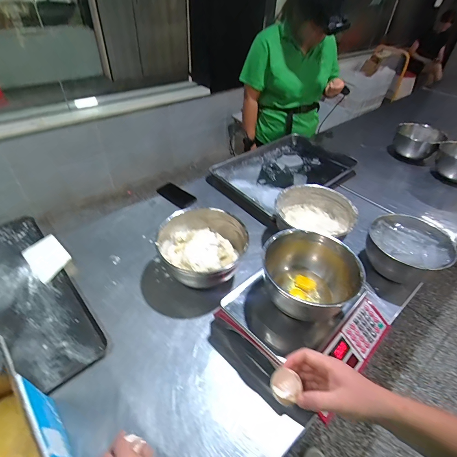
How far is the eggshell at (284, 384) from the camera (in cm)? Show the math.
Edges: (285, 367), (285, 406)
True size parallel to the image plane ~ 5.7 cm
Size in the image = 406 - 367 = 39 px
Focal length ~ 290 px
Distance from the camera = focal length * true size / size in the image = 290 * 5.7 / 39 = 42.4 cm
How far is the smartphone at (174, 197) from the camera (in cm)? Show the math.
Edges: (160, 186), (191, 204)
True size parallel to the image plane ~ 13.8 cm
Size in the image = sqrt((191 - 160)**2 + (204 - 186)**2) = 36 px
Distance from the camera = focal length * true size / size in the image = 290 * 13.8 / 36 = 111.2 cm
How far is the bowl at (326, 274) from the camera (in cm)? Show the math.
Edges: (263, 275), (365, 275)
True size parallel to the image plane ~ 23.3 cm
Size in the image = 365 - 263 = 102 px
Distance from the camera = focal length * true size / size in the image = 290 * 23.3 / 102 = 66.2 cm
